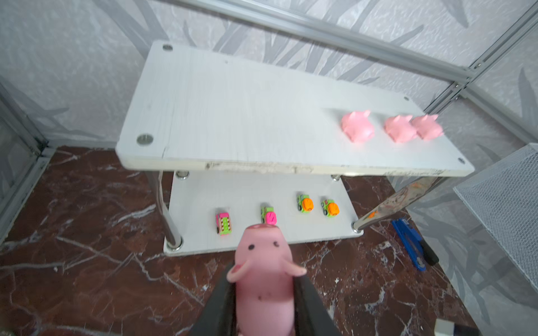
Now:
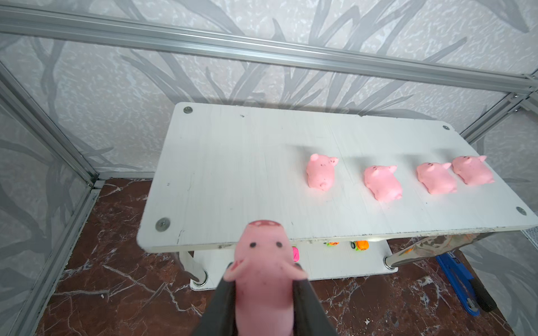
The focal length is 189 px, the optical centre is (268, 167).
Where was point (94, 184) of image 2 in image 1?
[42, 152]
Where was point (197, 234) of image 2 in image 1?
[184, 151]
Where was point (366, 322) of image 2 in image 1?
[336, 281]
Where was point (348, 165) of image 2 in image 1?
[328, 114]
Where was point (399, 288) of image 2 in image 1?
[364, 251]
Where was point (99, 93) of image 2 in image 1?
[52, 35]
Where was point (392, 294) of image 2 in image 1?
[357, 256]
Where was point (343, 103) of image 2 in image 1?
hidden
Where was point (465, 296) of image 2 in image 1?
[415, 256]
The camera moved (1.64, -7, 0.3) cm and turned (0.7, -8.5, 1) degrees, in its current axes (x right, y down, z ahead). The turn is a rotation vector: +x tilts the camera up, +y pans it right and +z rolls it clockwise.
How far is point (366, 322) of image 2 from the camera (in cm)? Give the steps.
Match in image 1: (336, 281)
Lens distortion: small, but non-square pixels can throw off triangulation
Depth by eye ≈ 45.8 cm
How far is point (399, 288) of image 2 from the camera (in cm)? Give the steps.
Match in image 1: (364, 251)
Lens distortion: small, but non-square pixels can throw off triangulation
Depth by eye ≈ 51.4 cm
